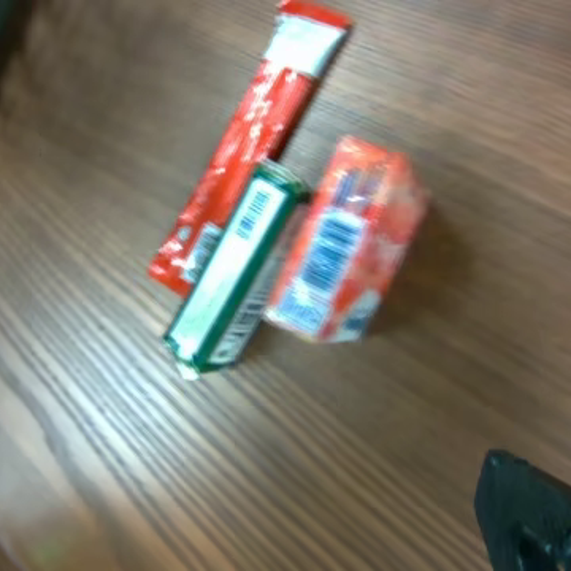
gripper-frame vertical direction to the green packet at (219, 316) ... down
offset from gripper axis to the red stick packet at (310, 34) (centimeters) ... 3.6 to the right; 7.8 up
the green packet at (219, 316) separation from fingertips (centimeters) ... 13.5
